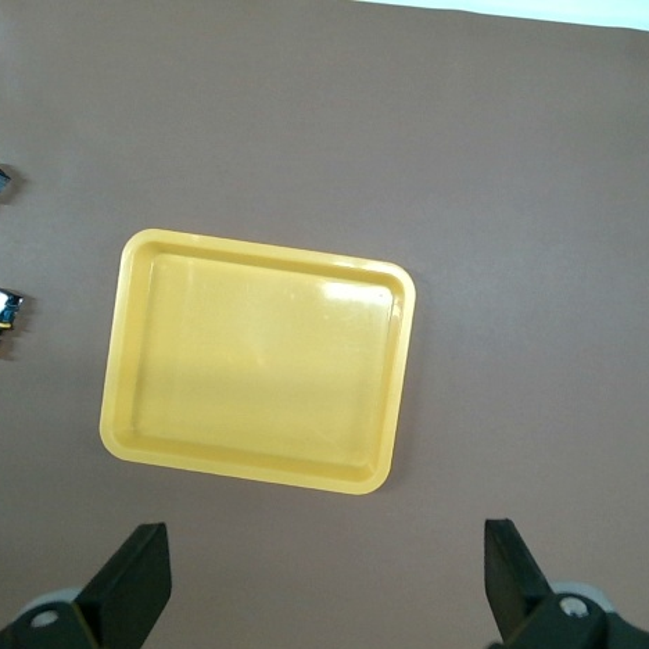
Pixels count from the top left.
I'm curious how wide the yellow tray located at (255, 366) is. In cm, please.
33.1 centimetres or so.
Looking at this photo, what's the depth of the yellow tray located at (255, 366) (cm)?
The yellow tray located at (255, 366) sits about 62.8 centimetres away.
